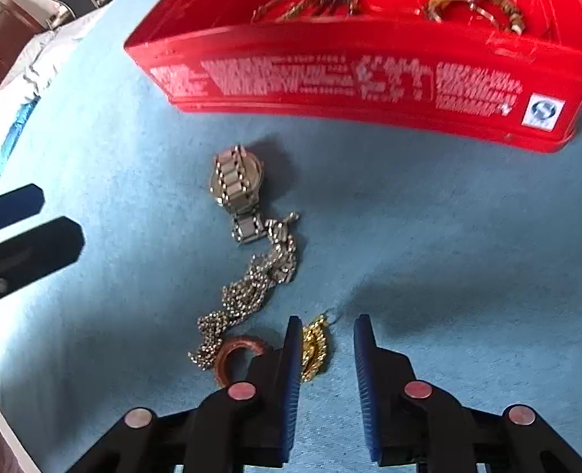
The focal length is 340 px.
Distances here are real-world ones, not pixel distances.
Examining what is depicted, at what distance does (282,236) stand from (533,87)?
0.125m

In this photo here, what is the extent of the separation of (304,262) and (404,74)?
92mm

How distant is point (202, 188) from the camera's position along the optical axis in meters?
0.187

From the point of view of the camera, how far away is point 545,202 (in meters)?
0.121

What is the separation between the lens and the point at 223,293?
0.158 metres

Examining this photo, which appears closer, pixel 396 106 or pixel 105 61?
pixel 396 106

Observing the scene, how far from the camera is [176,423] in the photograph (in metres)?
0.071

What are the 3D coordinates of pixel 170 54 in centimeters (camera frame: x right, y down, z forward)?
(-6.6, -9.5, 15.6)

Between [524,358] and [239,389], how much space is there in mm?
108

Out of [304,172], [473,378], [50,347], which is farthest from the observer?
[50,347]

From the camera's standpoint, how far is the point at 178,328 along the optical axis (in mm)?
163

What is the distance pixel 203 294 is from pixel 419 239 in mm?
104

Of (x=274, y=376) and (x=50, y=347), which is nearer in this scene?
(x=274, y=376)

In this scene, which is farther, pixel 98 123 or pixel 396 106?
pixel 98 123

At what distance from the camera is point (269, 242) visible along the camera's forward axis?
16.1 cm

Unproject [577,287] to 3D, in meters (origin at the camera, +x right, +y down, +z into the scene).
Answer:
(0.118, 0.022, 0.105)

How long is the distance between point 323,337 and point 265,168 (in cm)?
9.1

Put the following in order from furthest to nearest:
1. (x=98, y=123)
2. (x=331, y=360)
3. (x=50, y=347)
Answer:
(x=98, y=123) > (x=50, y=347) > (x=331, y=360)

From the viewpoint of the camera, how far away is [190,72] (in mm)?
169

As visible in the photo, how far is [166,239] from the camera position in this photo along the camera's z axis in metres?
0.184

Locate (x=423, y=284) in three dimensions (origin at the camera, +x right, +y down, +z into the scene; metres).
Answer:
(0.053, 0.019, 0.130)

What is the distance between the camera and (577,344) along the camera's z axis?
98 millimetres

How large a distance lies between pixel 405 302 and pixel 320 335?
0.037 m
